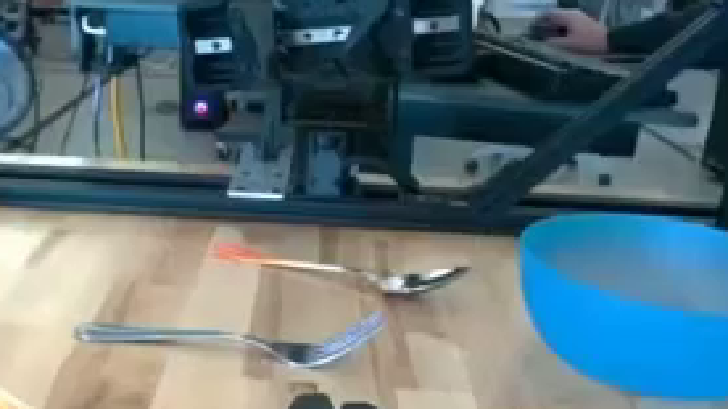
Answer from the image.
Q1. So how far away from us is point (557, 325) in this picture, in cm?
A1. Roughly 49.7 centimeters

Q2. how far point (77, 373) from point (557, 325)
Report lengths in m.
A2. Roughly 0.274 meters

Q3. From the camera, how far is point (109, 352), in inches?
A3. Roughly 19.2 inches

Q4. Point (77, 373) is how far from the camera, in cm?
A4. Roughly 46.2 centimeters

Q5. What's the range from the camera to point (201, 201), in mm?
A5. Roughly 718 millimeters

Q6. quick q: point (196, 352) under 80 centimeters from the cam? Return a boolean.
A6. True

